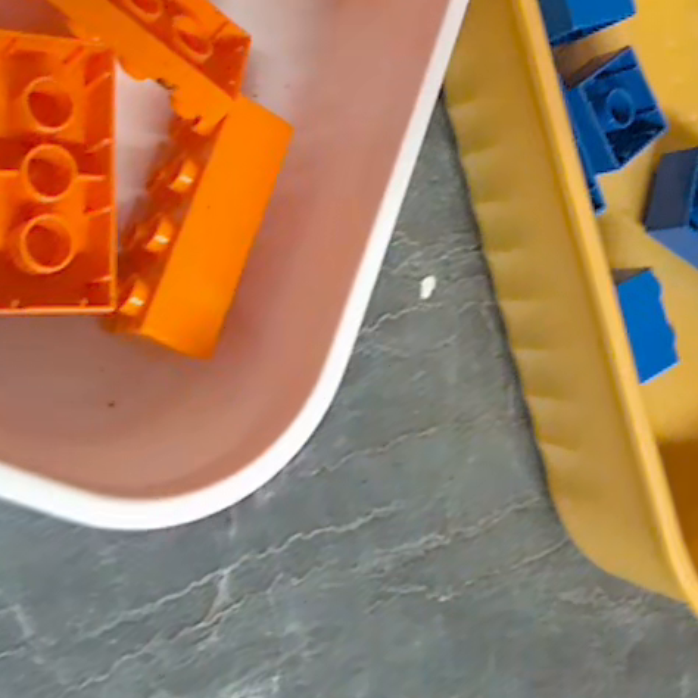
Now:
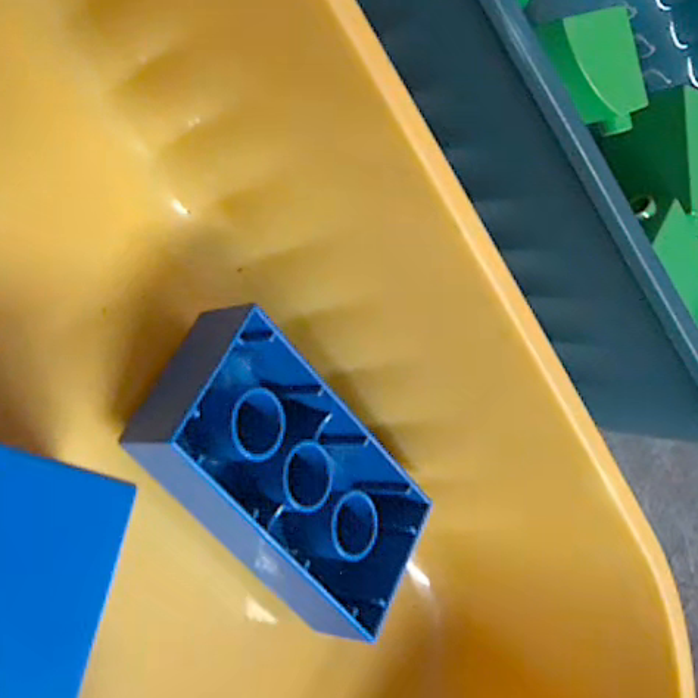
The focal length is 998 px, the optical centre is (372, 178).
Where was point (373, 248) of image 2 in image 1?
out of view
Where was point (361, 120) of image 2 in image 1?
out of view
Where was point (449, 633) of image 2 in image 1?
out of view
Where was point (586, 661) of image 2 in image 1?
out of view
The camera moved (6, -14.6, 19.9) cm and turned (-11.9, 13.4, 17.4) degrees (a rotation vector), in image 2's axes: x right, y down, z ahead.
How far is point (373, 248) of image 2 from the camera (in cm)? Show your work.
In image 1: out of view, so can't triangulate
Estimated depth ≈ 19.6 cm
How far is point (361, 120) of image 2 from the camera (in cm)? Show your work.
In image 1: out of view, so can't triangulate
Estimated depth ≈ 17.9 cm
